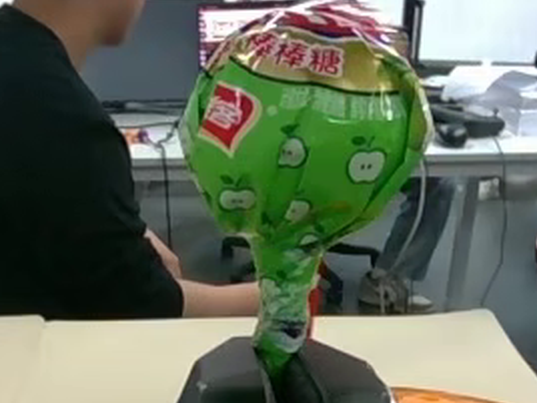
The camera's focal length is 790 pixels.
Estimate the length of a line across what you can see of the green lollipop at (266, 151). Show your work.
Physical size ≈ 2.8 cm
Edges: (189, 100), (371, 220)
Apparent size = √((371 − 189)² + (220 − 100)²) = 218 px
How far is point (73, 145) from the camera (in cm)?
89.0
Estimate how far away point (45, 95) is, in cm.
88.5
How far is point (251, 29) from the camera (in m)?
0.101
